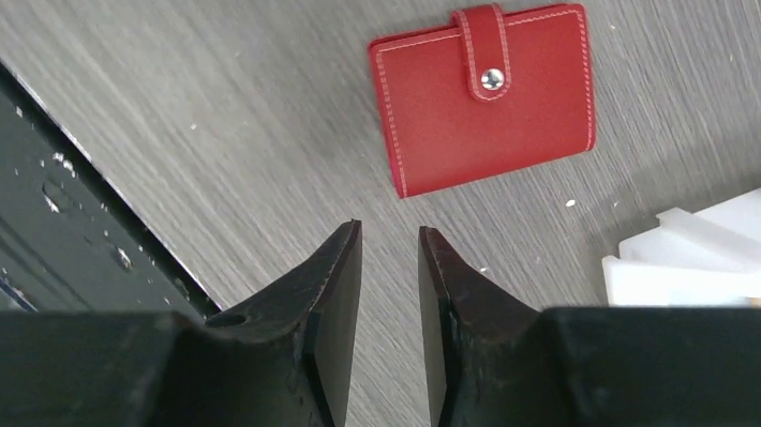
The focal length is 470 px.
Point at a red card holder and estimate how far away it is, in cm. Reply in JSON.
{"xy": [481, 79], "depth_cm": 21.2}
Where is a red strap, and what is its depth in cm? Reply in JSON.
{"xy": [478, 20], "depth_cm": 20.7}
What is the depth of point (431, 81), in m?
0.212
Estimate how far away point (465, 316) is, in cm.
7.5
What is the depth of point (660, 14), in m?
0.242
